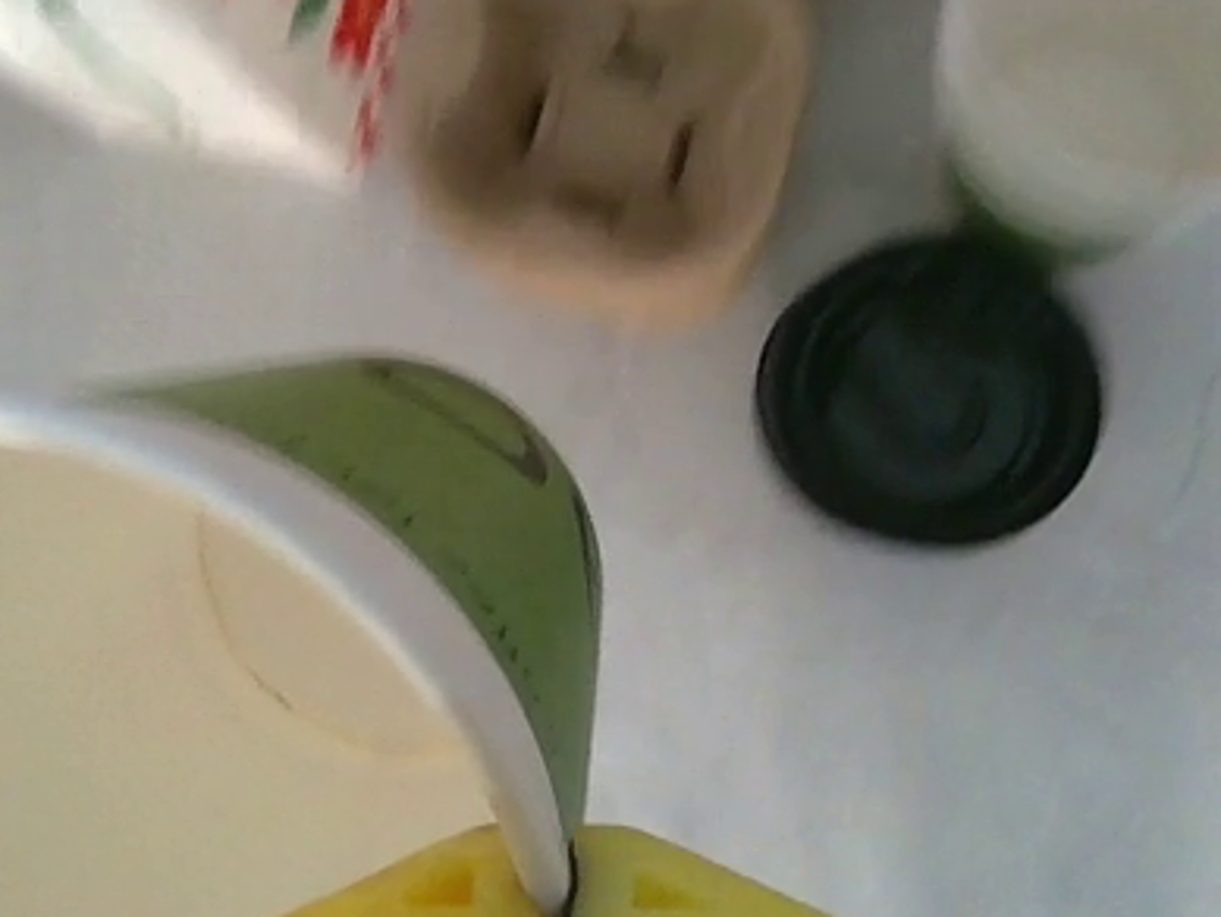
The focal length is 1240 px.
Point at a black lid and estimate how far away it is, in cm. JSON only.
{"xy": [930, 387], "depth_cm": 36.9}
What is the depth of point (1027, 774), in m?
0.384
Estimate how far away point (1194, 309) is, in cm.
38.5
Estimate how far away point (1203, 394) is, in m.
0.383
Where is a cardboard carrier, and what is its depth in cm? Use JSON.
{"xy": [629, 17], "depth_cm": 36.0}
